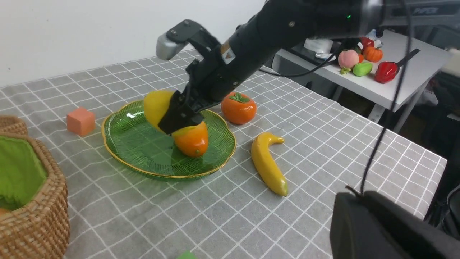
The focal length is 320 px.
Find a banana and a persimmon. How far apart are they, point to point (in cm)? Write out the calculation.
Banana: pixel (267, 168), depth ≈ 61.6 cm
Persimmon: pixel (192, 141), depth ≈ 58.7 cm
Difference across the image ≈ 14.8 cm
Depth difference = 61.6 - 58.7 = 2.9 cm
Total distance = sqrt(difference across the image^2 + depth difference^2) = sqrt(14.8^2 + 2.9^2) = 15.1 cm
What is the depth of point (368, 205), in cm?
10.3
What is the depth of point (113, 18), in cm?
82.6
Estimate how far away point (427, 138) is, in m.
2.21
